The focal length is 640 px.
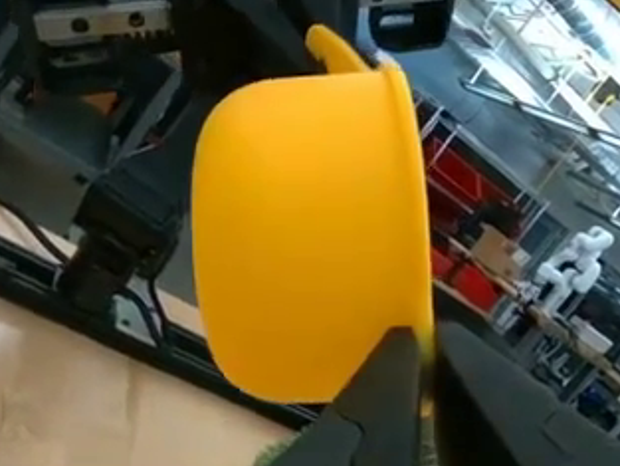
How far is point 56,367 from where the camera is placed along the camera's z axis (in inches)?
20.99

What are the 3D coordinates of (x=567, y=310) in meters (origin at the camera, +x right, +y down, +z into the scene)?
(1.493, 0.448, 3.610)

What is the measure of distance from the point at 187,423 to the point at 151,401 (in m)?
0.037

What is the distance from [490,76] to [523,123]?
45.9cm

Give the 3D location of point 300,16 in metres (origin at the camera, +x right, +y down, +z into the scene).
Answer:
(-0.003, -0.078, 0.232)

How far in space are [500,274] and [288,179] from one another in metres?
3.853

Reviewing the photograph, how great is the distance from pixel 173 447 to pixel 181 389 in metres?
0.090

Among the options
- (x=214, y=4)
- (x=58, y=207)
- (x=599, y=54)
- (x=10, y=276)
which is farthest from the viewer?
(x=599, y=54)

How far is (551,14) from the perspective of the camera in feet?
15.103

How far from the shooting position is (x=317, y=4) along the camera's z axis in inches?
8.99

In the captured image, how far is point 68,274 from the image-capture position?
1.969ft

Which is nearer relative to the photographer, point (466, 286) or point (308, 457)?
point (308, 457)

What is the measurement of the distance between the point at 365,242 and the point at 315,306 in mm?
14

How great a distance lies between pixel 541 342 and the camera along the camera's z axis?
141.01 inches

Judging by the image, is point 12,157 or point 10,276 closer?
point 10,276

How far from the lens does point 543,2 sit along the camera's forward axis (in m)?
4.575

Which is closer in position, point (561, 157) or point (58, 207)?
point (58, 207)

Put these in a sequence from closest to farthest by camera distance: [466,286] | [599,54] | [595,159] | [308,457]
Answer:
[308,457], [466,286], [599,54], [595,159]

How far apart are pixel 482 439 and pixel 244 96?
80 millimetres

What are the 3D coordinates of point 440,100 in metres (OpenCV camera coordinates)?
(0.996, -1.002, 4.815)

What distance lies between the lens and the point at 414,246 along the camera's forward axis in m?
0.105

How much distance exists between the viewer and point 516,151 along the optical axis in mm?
4922

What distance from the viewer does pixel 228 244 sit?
0.370 feet
